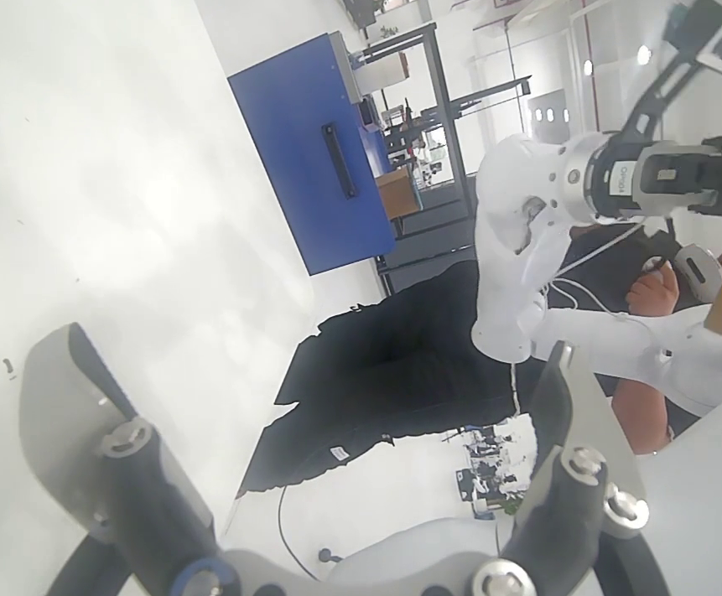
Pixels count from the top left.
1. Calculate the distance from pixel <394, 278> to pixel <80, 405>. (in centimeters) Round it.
486 centimeters or so.
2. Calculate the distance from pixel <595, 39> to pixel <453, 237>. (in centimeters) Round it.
482 centimeters or so.
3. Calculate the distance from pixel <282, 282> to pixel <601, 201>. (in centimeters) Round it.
42 centimeters or so.
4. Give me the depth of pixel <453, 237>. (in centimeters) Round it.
Maybe 436 centimeters.
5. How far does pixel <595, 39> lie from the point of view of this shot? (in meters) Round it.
It's 6.39 meters away.
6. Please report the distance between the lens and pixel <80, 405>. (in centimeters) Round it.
Around 8 centimeters.
